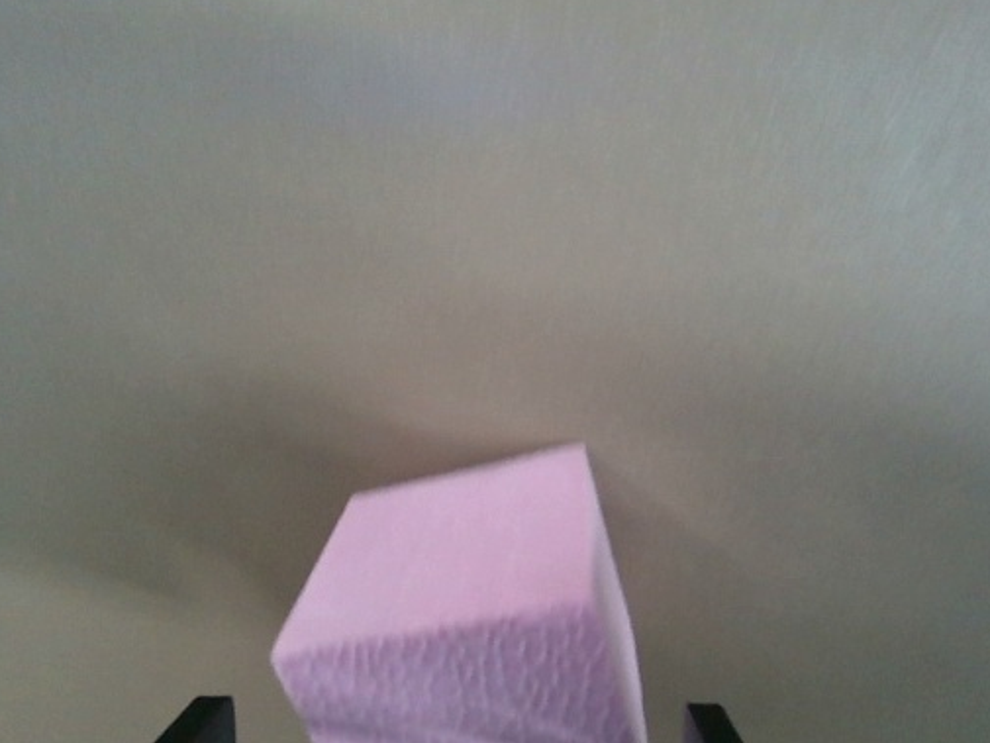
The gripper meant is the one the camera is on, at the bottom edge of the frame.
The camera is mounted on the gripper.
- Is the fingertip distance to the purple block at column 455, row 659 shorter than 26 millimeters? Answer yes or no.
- No.
